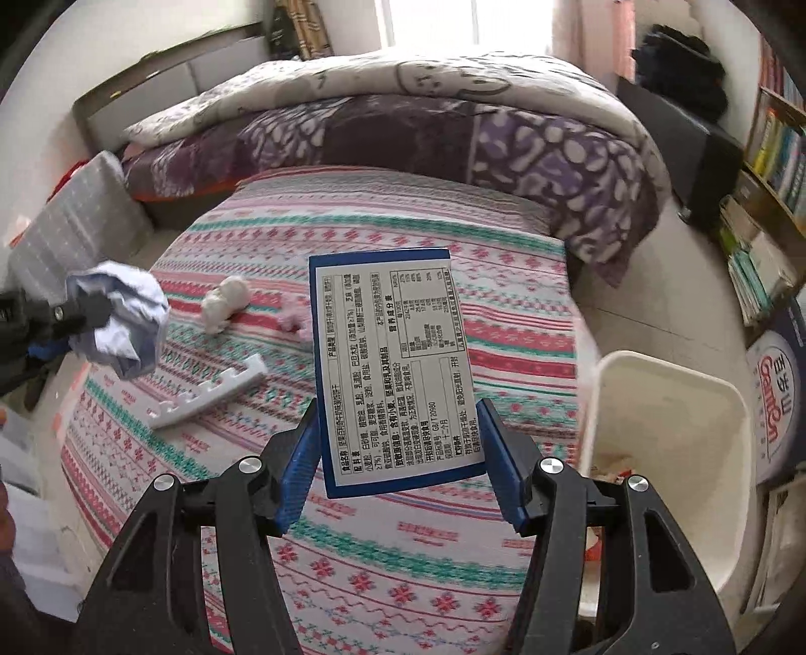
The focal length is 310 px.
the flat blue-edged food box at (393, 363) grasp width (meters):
0.054
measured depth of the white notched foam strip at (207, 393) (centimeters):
23.4
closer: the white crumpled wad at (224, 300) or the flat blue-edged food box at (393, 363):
flat blue-edged food box
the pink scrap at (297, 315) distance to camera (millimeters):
269
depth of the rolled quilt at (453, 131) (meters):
0.395
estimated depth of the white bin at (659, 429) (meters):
0.270
